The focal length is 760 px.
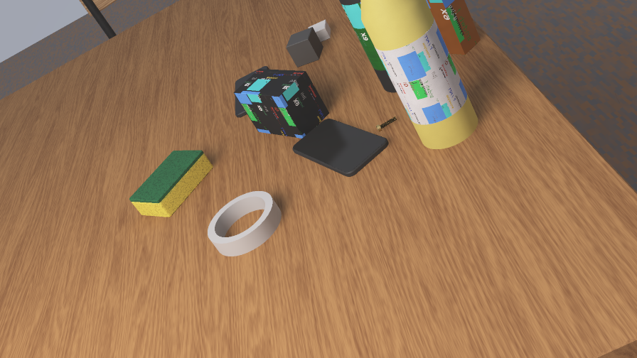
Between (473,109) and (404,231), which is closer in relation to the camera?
(404,231)

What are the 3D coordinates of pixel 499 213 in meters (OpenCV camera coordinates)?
(0.191, 0.036, 0.802)

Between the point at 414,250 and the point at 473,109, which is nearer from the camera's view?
the point at 414,250

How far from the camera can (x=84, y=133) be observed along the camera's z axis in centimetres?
159.1

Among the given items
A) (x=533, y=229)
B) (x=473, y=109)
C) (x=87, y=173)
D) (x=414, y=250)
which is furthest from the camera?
(x=87, y=173)

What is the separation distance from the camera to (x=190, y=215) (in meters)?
1.109

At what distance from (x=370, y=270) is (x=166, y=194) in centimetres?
41.7

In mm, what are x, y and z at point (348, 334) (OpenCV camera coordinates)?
(30, 157, 768)

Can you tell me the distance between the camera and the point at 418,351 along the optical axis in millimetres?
707

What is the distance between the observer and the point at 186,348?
87.3 cm

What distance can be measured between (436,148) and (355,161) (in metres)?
0.111

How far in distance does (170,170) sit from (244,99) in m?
0.158

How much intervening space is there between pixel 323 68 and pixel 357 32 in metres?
0.225

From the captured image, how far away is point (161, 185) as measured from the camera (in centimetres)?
114.6

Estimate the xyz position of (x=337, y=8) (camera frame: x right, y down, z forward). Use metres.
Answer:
(0.036, -0.329, 1.464)

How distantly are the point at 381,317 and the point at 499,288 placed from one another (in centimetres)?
12.2

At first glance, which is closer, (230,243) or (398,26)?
(398,26)

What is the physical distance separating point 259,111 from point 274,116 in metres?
0.033

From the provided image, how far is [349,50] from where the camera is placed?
1.293 m

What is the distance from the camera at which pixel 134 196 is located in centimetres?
115.9

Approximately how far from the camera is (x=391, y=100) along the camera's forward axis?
1093 millimetres

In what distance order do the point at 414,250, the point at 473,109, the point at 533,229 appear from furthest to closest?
the point at 473,109 > the point at 414,250 > the point at 533,229

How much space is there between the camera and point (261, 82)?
115.3 centimetres
